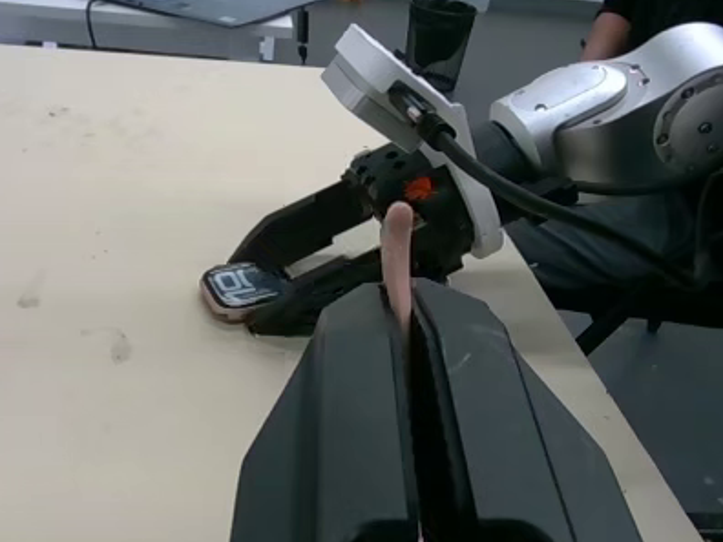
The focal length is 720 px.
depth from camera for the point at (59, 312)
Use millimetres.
about 310 mm
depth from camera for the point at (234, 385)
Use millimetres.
about 285 mm
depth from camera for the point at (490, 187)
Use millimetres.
about 267 mm
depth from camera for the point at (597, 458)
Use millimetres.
about 68 mm
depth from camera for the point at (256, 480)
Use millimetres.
about 67 mm
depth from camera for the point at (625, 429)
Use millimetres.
about 298 mm
